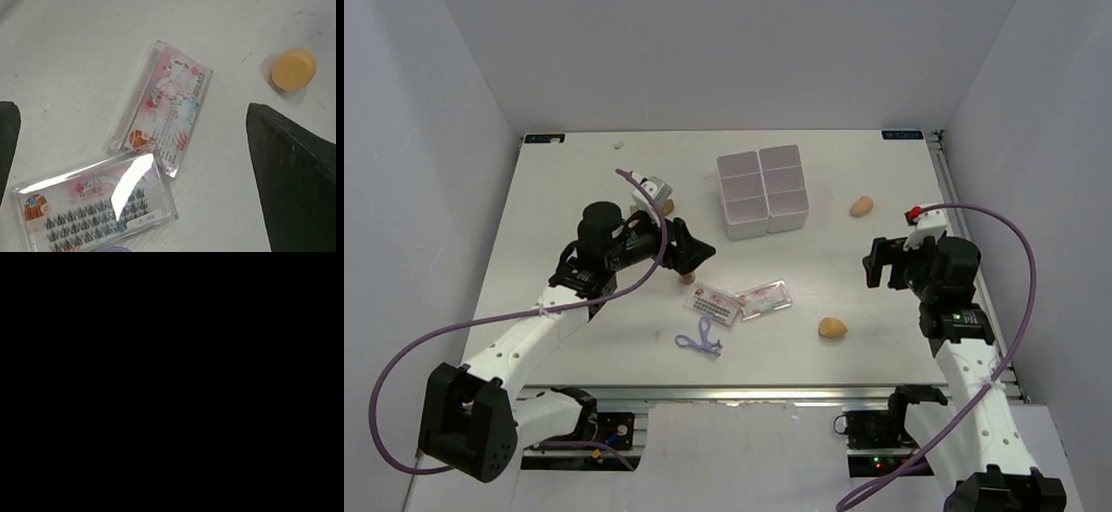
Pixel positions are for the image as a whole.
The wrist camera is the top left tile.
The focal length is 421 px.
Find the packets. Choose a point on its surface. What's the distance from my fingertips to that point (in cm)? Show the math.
Where the fingertips would meet: at (130, 113), depth ~ 14.9 cm
Packets: at (95, 209), depth ~ 32.3 cm
Forward = object depth - fingertip depth = 32.3 - 14.9 = 17.4 cm
Right of the fingertips ~ -3.3 cm
Down from the fingertips ~ 9.4 cm
Distance = sqrt(forward**2 + right**2 + down**2) = sqrt(17.4**2 + (-3.3)**2 + 9.4**2) = 20.1 cm
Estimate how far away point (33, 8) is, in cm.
37.9
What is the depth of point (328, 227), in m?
0.083
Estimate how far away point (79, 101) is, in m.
0.360
